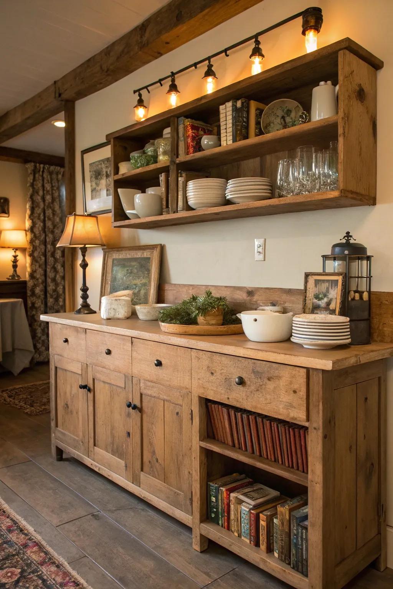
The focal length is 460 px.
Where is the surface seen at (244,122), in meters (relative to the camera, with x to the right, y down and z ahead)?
(0.22, -0.79, 2.10)

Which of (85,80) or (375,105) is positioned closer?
(375,105)

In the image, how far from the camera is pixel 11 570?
1757 mm

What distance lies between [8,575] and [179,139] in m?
2.07

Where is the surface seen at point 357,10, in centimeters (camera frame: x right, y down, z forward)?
(66, -117, 188)

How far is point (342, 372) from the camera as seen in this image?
1.55 metres

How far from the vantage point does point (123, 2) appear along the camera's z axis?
2.54m

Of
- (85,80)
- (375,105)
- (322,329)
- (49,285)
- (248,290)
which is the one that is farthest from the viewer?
(49,285)

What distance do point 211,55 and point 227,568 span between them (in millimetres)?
2455

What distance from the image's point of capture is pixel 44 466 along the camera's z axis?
2.73 meters

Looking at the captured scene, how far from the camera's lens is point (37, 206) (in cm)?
575

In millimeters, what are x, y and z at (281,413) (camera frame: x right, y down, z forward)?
(288, 402, 1553)

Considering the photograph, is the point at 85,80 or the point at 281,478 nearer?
the point at 281,478

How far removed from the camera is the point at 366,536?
5.64 ft

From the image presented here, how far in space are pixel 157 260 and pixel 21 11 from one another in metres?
1.65

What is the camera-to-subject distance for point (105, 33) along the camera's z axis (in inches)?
114

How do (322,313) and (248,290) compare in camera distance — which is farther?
(248,290)

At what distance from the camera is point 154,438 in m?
2.12

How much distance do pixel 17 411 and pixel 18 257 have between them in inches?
99.7

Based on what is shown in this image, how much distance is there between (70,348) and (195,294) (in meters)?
0.80

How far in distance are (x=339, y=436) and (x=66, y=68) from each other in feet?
10.4

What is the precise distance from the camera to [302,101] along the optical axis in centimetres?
208

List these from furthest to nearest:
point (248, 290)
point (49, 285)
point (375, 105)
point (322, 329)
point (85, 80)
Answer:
point (49, 285) → point (85, 80) → point (248, 290) → point (375, 105) → point (322, 329)
